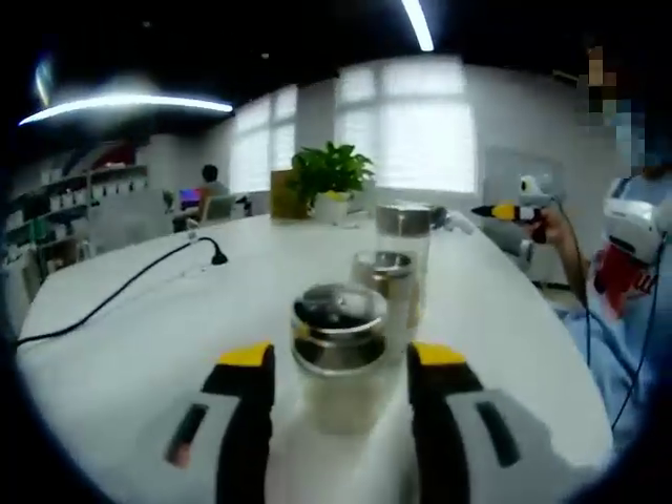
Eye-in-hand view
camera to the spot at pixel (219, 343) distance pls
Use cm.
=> 17.8 cm.
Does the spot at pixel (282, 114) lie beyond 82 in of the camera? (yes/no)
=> Yes
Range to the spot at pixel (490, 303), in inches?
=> The depth is 9.6 in.
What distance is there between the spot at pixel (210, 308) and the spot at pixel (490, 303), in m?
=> They're about 0.375 m apart.
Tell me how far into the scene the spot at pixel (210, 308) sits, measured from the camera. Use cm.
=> Maybe 24.1 cm.
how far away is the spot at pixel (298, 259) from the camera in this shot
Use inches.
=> Looks like 17.4 in.
